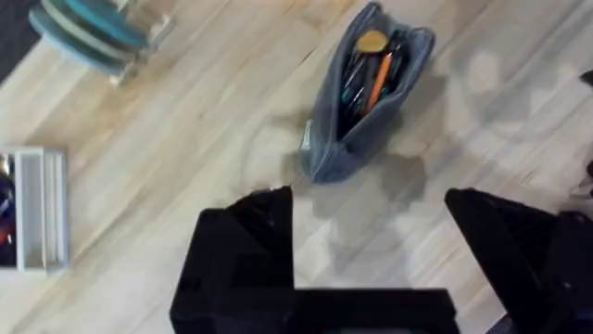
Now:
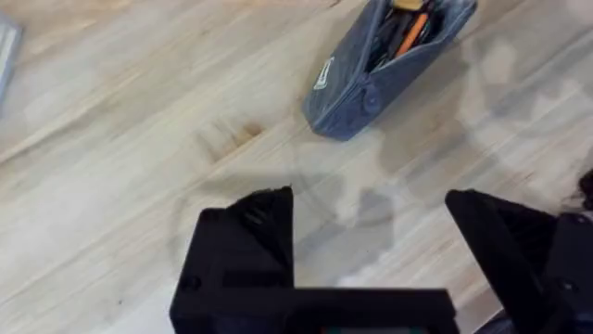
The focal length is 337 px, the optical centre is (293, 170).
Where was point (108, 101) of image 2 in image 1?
[142, 192]
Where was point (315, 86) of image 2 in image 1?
[302, 146]
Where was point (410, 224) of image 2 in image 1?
[417, 241]
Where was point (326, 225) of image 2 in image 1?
[340, 257]
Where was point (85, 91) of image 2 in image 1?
[123, 188]
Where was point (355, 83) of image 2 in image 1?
[330, 151]
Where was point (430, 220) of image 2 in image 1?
[436, 233]
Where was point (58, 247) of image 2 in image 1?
[138, 311]
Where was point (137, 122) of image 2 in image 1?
[168, 203]
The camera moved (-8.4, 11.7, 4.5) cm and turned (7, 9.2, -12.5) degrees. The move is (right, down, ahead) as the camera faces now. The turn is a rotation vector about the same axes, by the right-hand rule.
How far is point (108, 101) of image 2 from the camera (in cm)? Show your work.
Match in image 1: (142, 192)
Lens distortion: small
With the camera's turn undone = (142, 192) rotated by (-7, -9.2, 12.5) degrees = (64, 194)
Disparity in y = 194 − 101 = 93 px
Pixels from centre = 194 − 170 = 24 px
Depth = (focal length × move down − pixels from centre × move ahead) ÷ disparity = (337 × 11.7 − 24 × 4.5) ÷ 93 = (3942.9 − 108) ÷ 93 = 3834.9 ÷ 93 = 41.2 cm
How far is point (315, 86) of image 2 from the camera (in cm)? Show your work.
Match in image 1: (302, 146)
Lens distortion: small
With the camera's turn undone = (302, 146) rotated by (-7, -9.2, 12.5) degrees = (249, 184)
Disparity in y = 184 − 86 = 98 px
Pixels from centre = 184 − 170 = 14 px
Depth = (focal length × move down − pixels from centre × move ahead) ÷ disparity = (337 × 11.7 − 14 × 4.5) ÷ 98 = (3942.9 − 63) ÷ 98 = 3879.9 ÷ 98 = 39.6 cm
